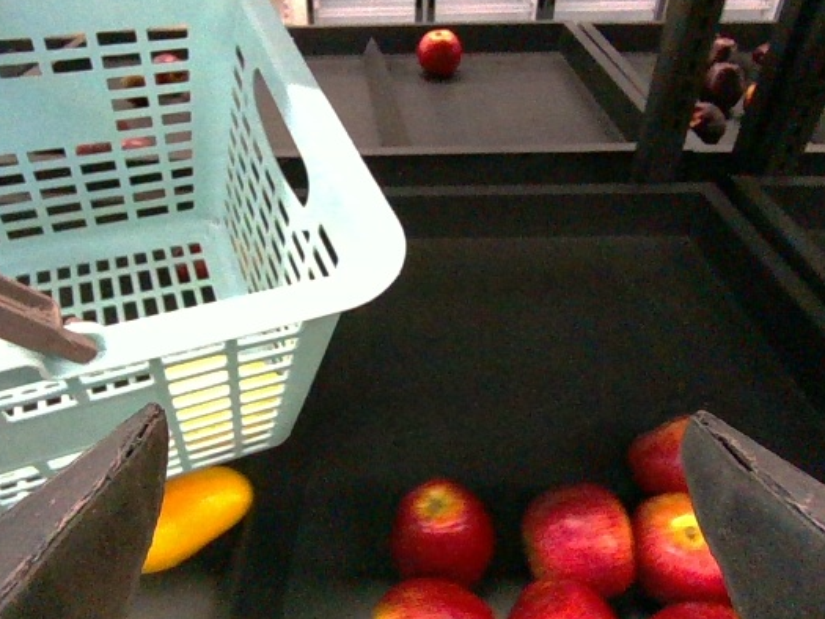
- the red apples seen at [575, 534] lateral offset: 128 mm to the right
- the red apples seen at [575, 534] observed depth: 420 mm
- the red apples seen at [575, 534] offset above or below gripper aim (wrist camera): 283 mm down
